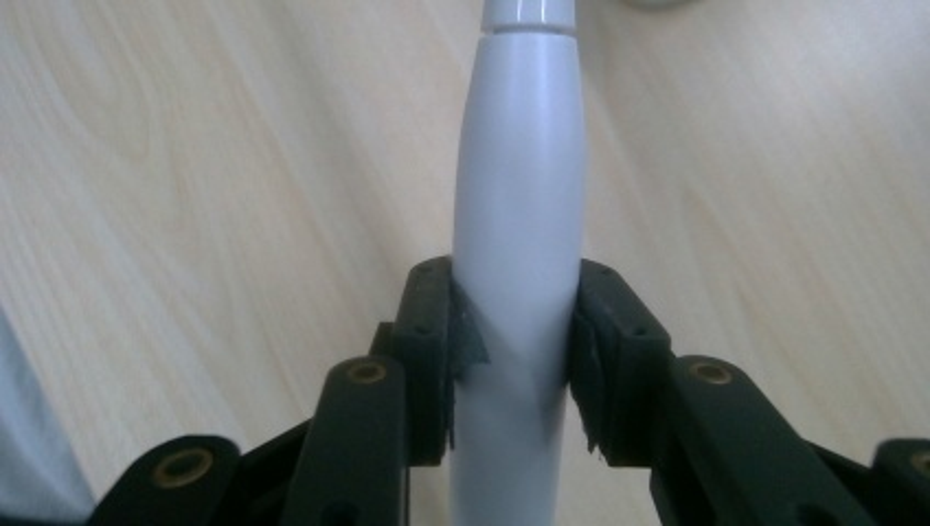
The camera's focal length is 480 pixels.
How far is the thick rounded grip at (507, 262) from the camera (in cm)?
8.8
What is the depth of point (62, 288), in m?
0.17
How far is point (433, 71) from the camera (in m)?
0.20
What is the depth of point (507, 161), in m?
0.08
